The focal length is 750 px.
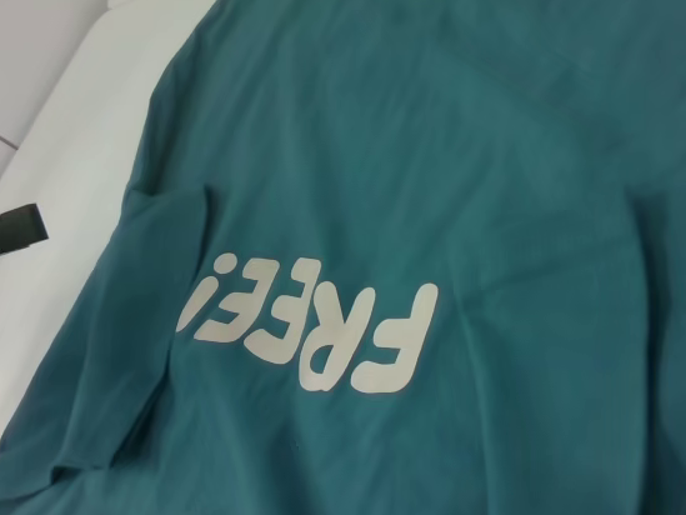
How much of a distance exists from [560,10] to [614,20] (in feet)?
0.10

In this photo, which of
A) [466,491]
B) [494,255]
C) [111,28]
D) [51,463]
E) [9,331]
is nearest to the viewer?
[466,491]

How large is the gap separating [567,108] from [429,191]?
67 millimetres

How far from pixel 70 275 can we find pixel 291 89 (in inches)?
9.19

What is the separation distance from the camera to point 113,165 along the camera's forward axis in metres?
0.62

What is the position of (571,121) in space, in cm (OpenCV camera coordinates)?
(8.8, -5.2, 29.4)

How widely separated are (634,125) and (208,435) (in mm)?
226

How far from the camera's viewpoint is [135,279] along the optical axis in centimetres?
46.4

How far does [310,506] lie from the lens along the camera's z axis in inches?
11.32

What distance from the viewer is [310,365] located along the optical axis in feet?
1.08

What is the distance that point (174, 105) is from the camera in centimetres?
56.3

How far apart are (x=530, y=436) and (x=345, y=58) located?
27.4cm

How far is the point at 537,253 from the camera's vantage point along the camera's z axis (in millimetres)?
273

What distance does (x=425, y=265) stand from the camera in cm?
31.0

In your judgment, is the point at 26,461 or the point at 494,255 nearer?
the point at 494,255

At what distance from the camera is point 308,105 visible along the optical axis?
0.44 meters

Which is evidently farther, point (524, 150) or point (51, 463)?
point (51, 463)

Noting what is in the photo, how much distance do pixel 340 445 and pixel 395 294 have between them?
0.215ft

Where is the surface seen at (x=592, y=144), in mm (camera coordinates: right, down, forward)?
(93, -42, 281)

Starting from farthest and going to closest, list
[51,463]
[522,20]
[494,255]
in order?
[51,463]
[522,20]
[494,255]

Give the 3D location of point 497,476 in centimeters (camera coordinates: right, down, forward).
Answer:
(4.9, 7.0, 23.9)

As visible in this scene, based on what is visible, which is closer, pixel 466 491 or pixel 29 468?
pixel 466 491

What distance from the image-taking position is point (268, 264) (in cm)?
39.1
